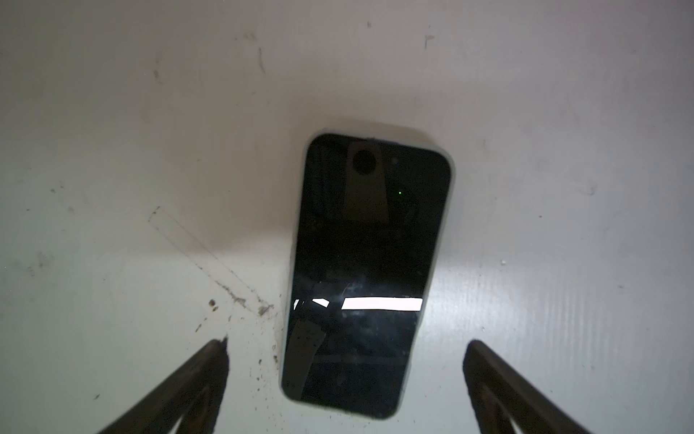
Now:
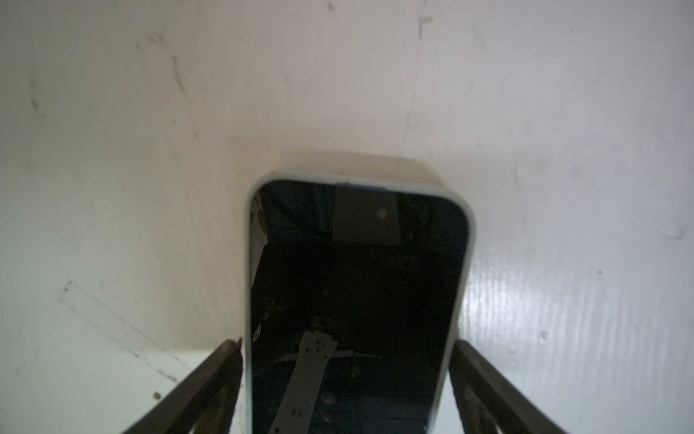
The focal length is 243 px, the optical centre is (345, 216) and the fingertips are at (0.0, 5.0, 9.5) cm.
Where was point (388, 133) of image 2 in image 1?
[401, 109]
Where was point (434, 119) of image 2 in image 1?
[432, 101]
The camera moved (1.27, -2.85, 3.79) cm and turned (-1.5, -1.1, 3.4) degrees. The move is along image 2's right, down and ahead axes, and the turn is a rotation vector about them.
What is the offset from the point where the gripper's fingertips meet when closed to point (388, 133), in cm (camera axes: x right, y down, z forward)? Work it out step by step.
In image 1: (401, 109)
Lens distortion: small, but non-square pixels can throw off triangulation
Estimated depth ≈ 8.1 cm
Right of the camera ≈ 1.4 cm
Down from the camera ≈ -2.6 cm
Offset = (right, down, depth) - fingertips = (1.4, -2.6, 8.1) - (0.0, 5.0, 9.5) = (1.4, -7.6, -1.4) cm
Would closing now pinch that exact spot? no
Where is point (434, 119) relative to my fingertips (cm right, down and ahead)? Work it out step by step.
In image 1: (432, 101)
Lens distortion: small, but non-square pixels can throw off triangulation
Estimated depth ≈ 7.9 cm
Right of the camera ≈ 2.9 cm
Down from the camera ≈ -3.0 cm
Offset = (right, down, depth) - fingertips = (2.9, -3.0, 7.9) - (0.0, 5.0, 9.5) = (2.9, -8.0, -1.6) cm
Would closing now pinch that exact spot? no
